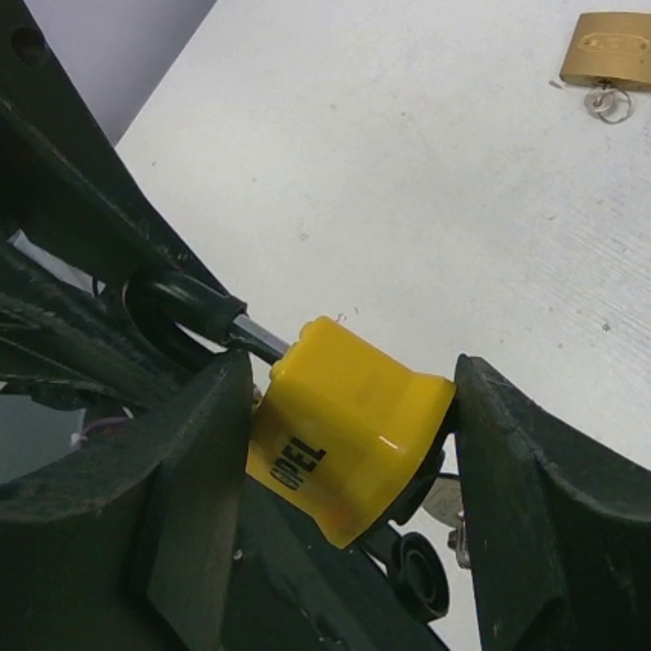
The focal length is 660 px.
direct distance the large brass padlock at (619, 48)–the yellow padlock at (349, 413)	413 mm
